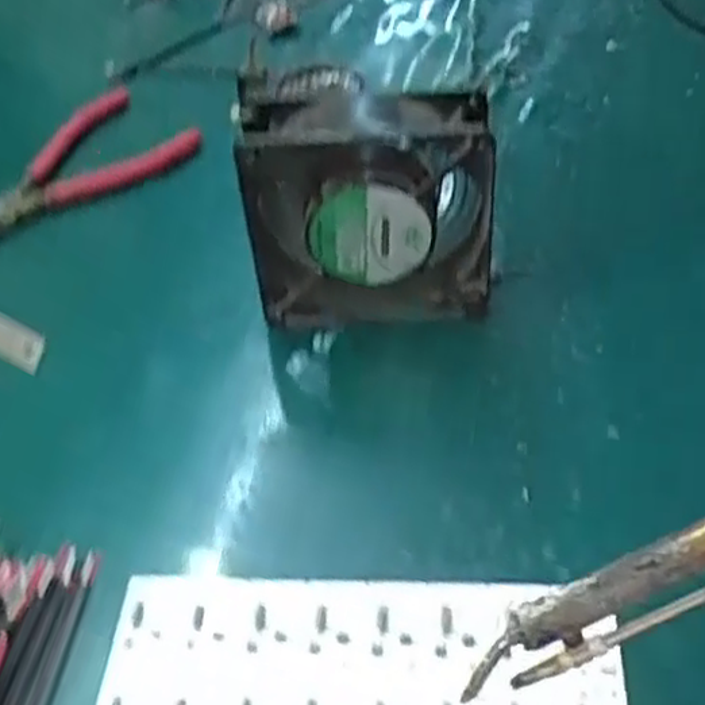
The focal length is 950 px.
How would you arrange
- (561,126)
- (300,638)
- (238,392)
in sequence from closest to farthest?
1. (300,638)
2. (238,392)
3. (561,126)

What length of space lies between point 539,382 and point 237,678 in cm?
20.2

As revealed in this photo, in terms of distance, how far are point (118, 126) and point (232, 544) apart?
0.373m

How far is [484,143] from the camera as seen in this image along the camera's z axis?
1.395 ft

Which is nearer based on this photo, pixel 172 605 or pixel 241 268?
pixel 172 605

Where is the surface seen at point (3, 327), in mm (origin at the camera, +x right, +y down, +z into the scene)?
(-188, -14, 519)

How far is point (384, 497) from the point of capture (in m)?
0.437

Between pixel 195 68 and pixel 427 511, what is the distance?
0.394 meters

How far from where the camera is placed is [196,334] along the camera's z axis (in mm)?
510

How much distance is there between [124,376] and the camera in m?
0.499

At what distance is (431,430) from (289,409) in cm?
7.1

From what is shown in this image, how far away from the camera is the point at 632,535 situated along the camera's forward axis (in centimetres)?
42.3

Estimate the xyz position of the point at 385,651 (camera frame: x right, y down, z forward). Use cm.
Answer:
(1.3, 12.0, 38.4)

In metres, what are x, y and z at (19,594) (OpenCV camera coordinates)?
(-0.139, 0.101, 0.404)

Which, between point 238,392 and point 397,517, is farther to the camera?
point 238,392

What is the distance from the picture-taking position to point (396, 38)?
72.3 centimetres

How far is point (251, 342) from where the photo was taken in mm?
504

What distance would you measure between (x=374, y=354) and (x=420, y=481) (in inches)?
3.32

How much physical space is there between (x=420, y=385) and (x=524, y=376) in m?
0.053

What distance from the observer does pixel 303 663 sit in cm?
38.3

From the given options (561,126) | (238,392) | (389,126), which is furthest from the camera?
(561,126)

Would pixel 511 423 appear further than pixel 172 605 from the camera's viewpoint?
Yes

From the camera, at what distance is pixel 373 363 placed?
0.499 m
